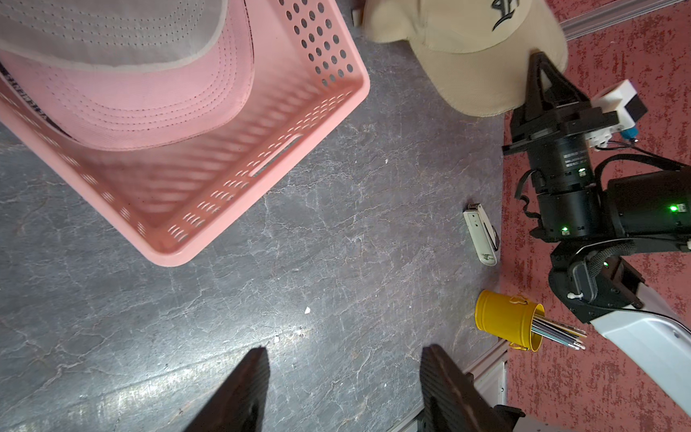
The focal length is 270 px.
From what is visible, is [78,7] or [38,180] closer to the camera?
[78,7]

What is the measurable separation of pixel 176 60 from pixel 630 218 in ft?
1.449

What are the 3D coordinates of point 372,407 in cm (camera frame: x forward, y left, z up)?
(44.6, -4.3, -28.5)

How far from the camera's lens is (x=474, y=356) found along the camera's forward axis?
0.665 metres

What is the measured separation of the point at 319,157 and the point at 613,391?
812 mm

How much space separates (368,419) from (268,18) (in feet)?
1.779

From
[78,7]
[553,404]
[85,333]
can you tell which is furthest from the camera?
[553,404]

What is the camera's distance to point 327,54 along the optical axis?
11.53 inches

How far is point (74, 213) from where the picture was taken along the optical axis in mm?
213

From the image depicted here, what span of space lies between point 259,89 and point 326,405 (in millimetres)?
394

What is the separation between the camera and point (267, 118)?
0.984 feet

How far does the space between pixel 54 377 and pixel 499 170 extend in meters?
0.828

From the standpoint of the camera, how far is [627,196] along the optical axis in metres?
0.267

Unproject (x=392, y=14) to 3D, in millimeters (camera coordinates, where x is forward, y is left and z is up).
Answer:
(331, -59, 237)

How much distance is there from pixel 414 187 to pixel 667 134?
0.518m

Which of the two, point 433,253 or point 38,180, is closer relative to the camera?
point 38,180

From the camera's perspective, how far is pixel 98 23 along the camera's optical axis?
7.08 inches

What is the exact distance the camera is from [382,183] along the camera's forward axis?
0.432 meters

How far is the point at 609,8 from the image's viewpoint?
55.5 centimetres

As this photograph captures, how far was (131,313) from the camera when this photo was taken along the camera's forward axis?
24.1cm

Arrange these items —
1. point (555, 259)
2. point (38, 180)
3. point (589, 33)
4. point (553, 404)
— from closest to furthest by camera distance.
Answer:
1. point (38, 180)
2. point (555, 259)
3. point (589, 33)
4. point (553, 404)

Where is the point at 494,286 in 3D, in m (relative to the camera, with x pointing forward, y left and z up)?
(0.718, -0.389, -0.171)

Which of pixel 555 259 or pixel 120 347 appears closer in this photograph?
pixel 120 347
